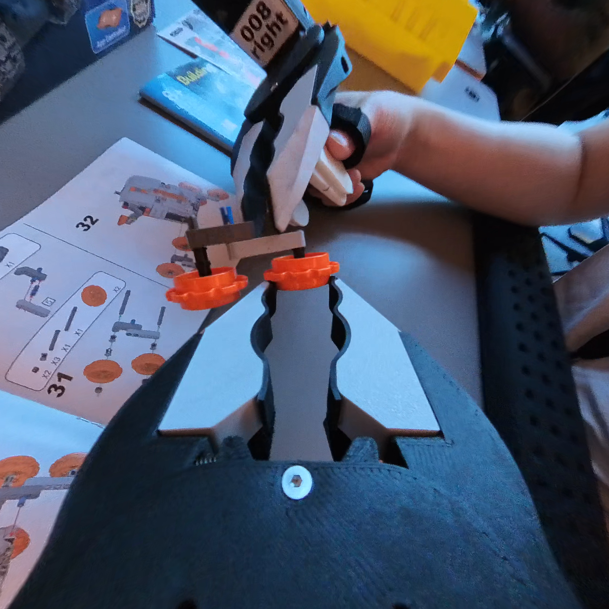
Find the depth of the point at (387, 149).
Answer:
roughly 22.6 centimeters
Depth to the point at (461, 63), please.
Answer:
roughly 54.8 centimeters
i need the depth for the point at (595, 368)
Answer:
roughly 24.4 centimeters
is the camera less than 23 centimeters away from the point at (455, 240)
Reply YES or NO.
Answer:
NO
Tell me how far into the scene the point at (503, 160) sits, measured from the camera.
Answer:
roughly 25.2 centimeters
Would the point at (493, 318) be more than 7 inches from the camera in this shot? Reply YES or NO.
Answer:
YES
